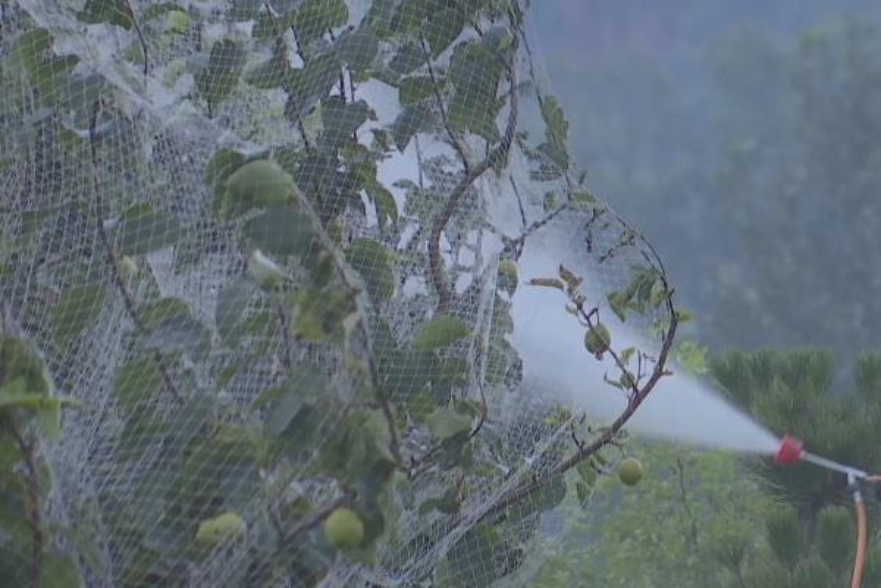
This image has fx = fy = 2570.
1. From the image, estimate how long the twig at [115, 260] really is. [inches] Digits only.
16.4
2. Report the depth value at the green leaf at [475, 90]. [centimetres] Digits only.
390.1
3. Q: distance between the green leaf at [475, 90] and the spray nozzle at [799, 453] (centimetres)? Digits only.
133.2
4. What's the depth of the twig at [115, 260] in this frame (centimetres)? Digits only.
350.0
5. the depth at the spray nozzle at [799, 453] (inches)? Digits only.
192.9
